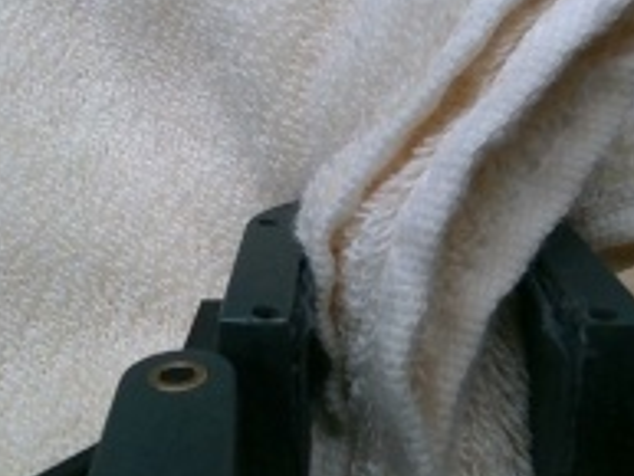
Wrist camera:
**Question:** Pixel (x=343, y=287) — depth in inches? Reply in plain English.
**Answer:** The range from the camera to pixel (x=343, y=287) is 3.2 inches.

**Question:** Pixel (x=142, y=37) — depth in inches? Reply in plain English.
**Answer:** The range from the camera to pixel (x=142, y=37) is 4.1 inches.

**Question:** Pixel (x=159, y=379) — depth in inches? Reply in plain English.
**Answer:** The range from the camera to pixel (x=159, y=379) is 2.8 inches.

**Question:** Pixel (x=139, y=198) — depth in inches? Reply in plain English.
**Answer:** The range from the camera to pixel (x=139, y=198) is 3.9 inches.

